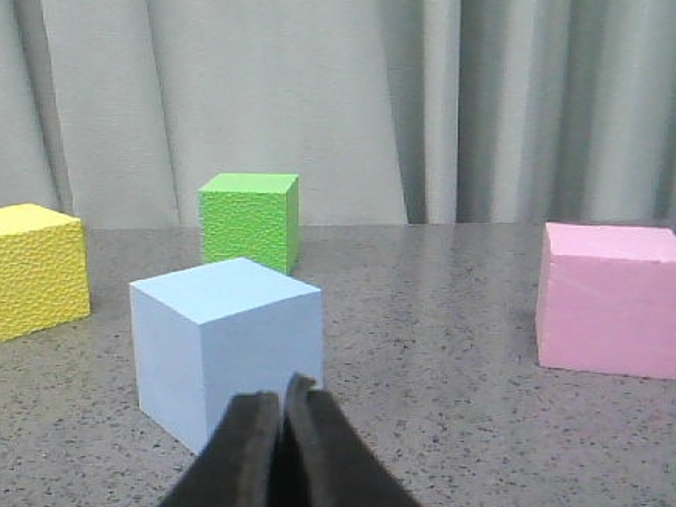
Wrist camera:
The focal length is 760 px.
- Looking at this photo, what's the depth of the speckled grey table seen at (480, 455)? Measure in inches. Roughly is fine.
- about 12 in
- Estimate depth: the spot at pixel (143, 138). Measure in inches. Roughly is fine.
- about 24 in
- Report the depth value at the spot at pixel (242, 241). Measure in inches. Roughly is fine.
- about 20 in
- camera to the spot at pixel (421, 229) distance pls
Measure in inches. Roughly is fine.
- about 25 in
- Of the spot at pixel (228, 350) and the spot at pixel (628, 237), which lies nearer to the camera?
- the spot at pixel (228, 350)
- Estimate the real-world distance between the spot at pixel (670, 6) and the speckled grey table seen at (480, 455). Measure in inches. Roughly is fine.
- about 19 in
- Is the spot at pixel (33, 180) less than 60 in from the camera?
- yes
